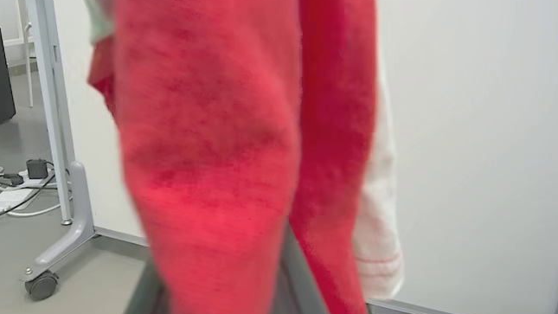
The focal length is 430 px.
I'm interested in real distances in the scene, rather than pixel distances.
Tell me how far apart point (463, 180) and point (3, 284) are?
95.4 centimetres

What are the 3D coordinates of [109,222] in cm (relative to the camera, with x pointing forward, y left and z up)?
(96.1, 40.0, -15.6)

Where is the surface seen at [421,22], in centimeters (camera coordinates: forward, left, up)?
(61.3, -20.0, 19.0)

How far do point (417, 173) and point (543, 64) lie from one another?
0.746 ft

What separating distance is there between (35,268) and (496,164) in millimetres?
879

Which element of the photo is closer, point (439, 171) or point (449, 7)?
point (449, 7)

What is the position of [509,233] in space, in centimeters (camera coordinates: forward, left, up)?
(68.8, -34.9, -11.7)

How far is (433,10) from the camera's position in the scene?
0.602m

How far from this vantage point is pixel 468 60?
615 millimetres

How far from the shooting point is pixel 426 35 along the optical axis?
2.024ft

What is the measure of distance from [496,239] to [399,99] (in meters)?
0.267

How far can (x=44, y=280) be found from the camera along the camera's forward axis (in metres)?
0.848

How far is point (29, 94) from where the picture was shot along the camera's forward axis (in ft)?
7.854

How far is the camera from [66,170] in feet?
3.637

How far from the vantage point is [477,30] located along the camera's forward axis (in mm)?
597

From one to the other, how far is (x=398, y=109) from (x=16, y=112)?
2.170 m

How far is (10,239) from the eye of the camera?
1045mm

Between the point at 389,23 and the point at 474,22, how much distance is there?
110 mm

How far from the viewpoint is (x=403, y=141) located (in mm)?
682
